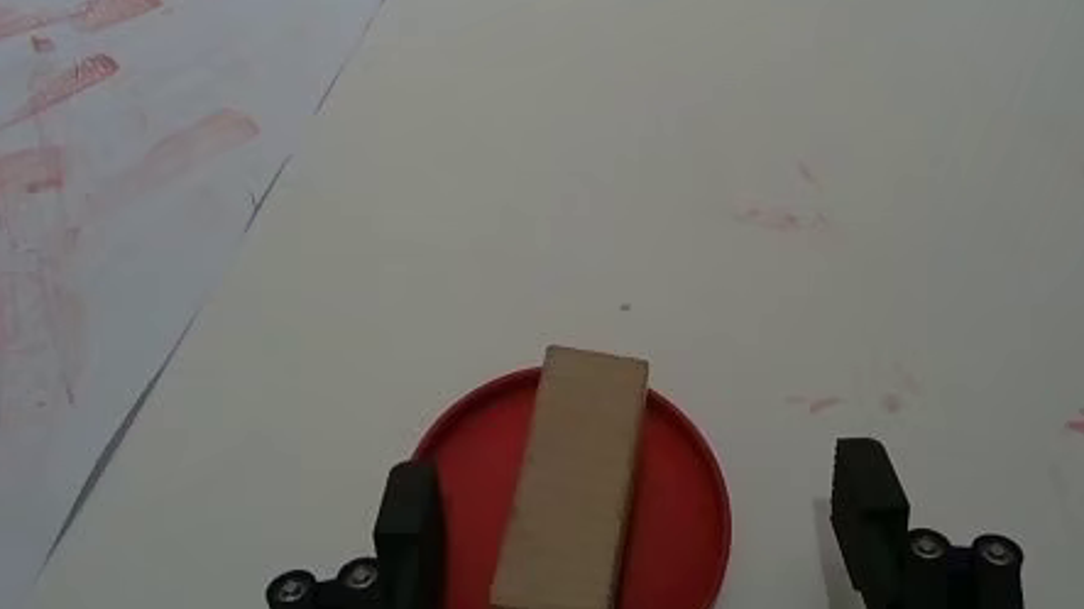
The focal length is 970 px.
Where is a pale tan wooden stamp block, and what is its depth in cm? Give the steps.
Pixel: (571, 502)
Edges: (516, 497), (627, 515)
Size in the image = sqrt((627 - 516)^2 + (515 - 497)^2) = 112 px
True size: about 1.9 cm
Depth = focal length * true size / size in the image = 970 * 1.9 / 112 = 16.5 cm
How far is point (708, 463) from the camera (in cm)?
19.3
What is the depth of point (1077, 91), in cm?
26.9
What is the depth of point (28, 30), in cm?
26.1
